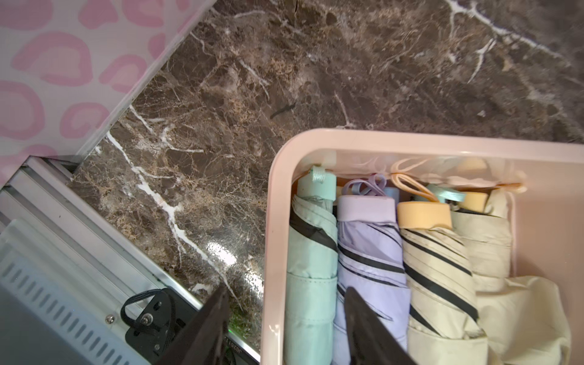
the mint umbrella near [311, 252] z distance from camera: 165 millimetres
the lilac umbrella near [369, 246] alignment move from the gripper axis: right by 72 millimetres, down by 37 millimetres
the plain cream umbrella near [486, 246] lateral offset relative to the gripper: right by 212 millimetres
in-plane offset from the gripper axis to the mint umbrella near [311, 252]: right by 21 millimetres, down by 34 millimetres
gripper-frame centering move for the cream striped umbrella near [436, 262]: right by 126 millimetres, down by 44 millimetres
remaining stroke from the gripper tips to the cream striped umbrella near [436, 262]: 61 millimetres
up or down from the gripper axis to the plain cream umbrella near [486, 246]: down
